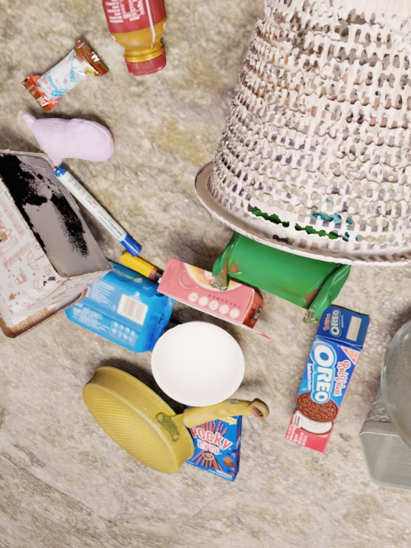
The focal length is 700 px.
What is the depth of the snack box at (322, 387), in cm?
85.2
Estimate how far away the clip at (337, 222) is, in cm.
72.9
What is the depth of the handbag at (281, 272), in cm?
73.5
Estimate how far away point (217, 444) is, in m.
1.041
